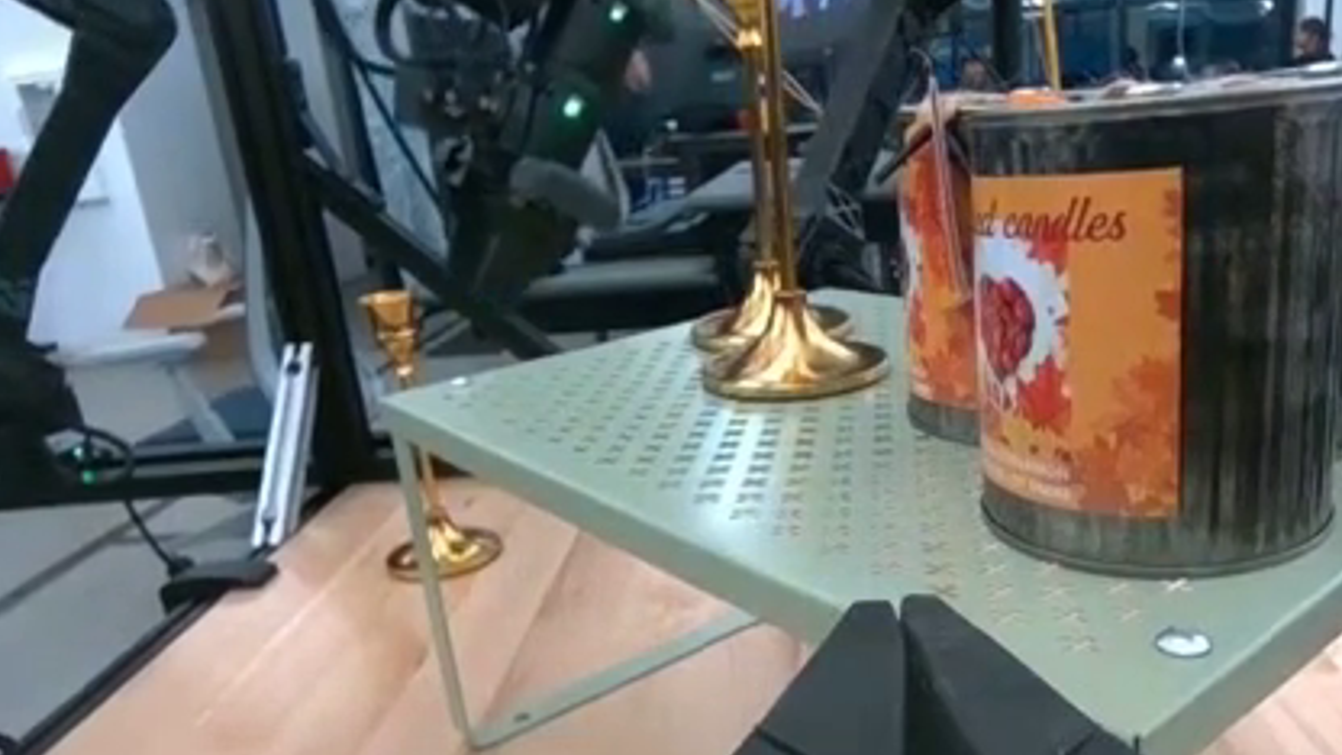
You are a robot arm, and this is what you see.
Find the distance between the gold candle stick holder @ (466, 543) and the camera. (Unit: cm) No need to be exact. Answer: 63 cm
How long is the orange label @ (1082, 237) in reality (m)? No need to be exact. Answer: 0.06 m
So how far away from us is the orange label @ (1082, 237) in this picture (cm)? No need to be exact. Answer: 17 cm
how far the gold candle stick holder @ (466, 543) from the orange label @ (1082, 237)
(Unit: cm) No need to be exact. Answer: 53 cm
